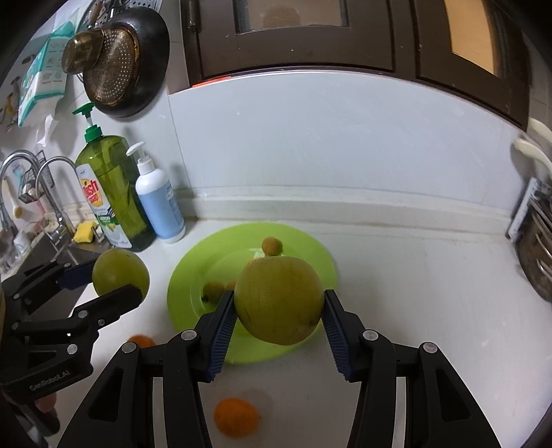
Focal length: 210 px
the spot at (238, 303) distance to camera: 104 millimeters
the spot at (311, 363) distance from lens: 191 millimeters
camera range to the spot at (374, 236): 327 millimeters
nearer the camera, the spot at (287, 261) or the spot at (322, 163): The spot at (287, 261)
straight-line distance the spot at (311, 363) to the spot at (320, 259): 134 millimeters
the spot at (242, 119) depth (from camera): 281 millimeters
